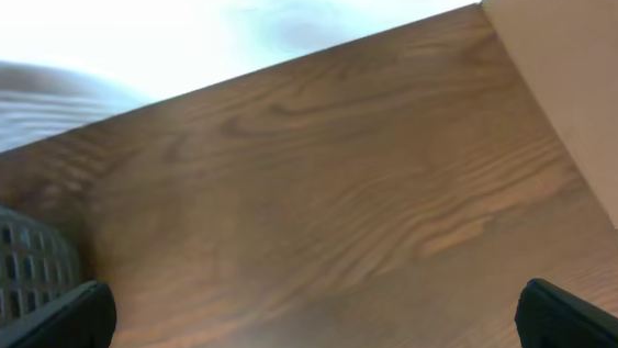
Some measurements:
Relative to the camera, the tan panel located at <599, 96> sits at a depth of forty-three centimetres.
distance from the spot at pixel <426, 245> to the tan panel located at <599, 96> is roughly twenty-eight centimetres
Measured from the camera, the closer of the spot at pixel <334, 278> and the spot at pixel <358, 21> is the spot at pixel <334, 278>.
The distance separating the spot at pixel <220, 75> and the spot at pixel <430, 215> is roughly thirty-eight centimetres.
From where the picture was taken, the spot at pixel <426, 245> is about forty-eight centimetres away.
The straight-line distance between the spot at pixel <293, 43> and the spot at pixel <330, 203> is twenty-five centimetres.
From where the picture was taken, the spot at pixel <293, 43> is about fifty-four centimetres away.
